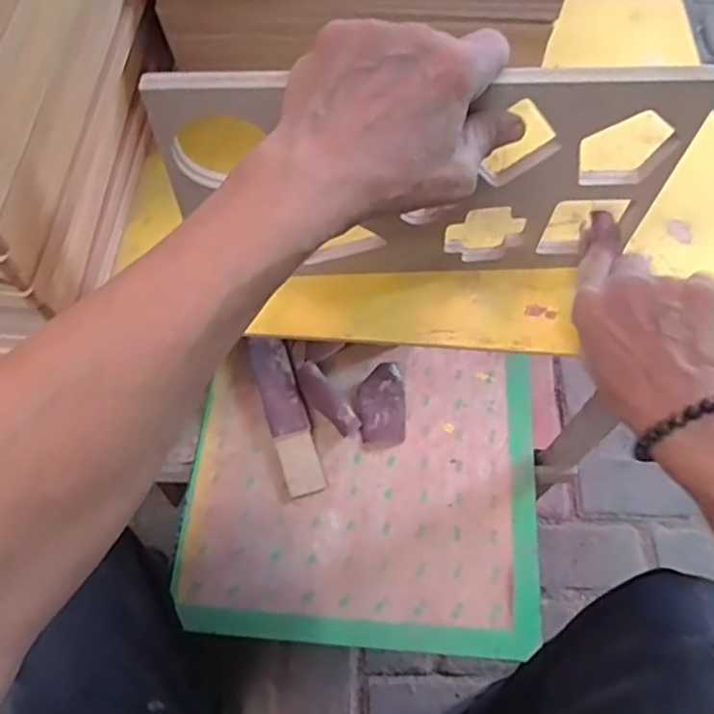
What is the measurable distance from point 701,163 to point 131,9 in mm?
449

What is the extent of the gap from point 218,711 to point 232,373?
17.15 inches

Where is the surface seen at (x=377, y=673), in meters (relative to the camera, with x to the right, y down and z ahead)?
(0.028, 0.428, 0.869)

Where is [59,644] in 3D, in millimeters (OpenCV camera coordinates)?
(-195, 188, 421)

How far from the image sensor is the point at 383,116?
29.2 centimetres

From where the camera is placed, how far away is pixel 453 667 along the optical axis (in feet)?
2.861

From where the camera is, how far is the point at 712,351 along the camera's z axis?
0.360 m

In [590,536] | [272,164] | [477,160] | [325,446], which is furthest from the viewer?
[590,536]

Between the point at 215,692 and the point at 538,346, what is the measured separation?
2.174ft

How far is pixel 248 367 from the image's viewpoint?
0.805m

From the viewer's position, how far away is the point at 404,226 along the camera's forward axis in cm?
42.5

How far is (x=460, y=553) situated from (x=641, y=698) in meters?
0.313

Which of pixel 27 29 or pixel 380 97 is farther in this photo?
pixel 27 29

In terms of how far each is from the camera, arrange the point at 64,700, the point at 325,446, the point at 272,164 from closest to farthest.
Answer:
the point at 272,164 → the point at 64,700 → the point at 325,446

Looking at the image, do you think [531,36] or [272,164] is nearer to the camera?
[272,164]

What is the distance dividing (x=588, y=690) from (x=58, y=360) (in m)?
0.415

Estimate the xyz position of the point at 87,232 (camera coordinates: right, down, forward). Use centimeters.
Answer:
(-17.6, -8.1, 41.9)

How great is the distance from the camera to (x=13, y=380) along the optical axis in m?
0.231

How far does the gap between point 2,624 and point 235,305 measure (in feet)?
0.461

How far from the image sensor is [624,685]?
43.0 cm

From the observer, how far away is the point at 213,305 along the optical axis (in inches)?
10.08

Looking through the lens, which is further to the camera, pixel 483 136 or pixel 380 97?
pixel 483 136

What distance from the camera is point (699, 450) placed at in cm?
33.9
